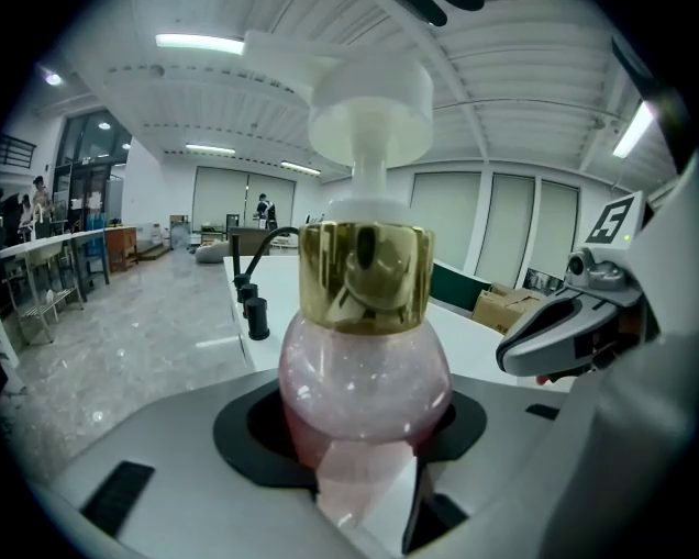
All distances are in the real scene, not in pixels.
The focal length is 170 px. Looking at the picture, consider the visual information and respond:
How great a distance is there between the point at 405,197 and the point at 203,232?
19.021 feet

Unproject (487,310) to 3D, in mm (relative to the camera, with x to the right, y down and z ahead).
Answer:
(1537, 341, 1521)

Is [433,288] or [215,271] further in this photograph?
[433,288]

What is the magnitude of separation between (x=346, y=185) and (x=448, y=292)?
437.2cm

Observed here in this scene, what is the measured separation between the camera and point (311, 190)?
5476 millimetres

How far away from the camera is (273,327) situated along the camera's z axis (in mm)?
369

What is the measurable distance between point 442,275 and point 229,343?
9.758 feet

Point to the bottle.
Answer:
(366, 372)

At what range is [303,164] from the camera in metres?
4.182

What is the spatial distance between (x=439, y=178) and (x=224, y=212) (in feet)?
19.404

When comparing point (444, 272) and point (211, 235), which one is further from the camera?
point (211, 235)

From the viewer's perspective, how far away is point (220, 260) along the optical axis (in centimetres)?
277.1

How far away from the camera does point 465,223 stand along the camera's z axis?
2.815m

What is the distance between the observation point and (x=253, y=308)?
0.962 feet

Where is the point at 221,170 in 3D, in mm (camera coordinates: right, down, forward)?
(-3871, -3318, 3727)

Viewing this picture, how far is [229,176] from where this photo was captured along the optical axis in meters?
3.936

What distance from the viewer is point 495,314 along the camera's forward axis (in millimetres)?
1462

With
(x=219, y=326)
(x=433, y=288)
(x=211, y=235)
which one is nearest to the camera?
(x=219, y=326)
